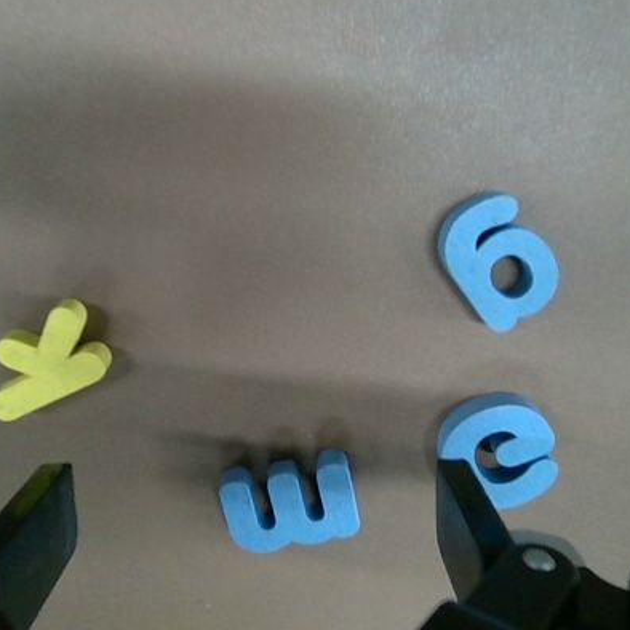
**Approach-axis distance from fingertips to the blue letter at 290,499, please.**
0.005 m

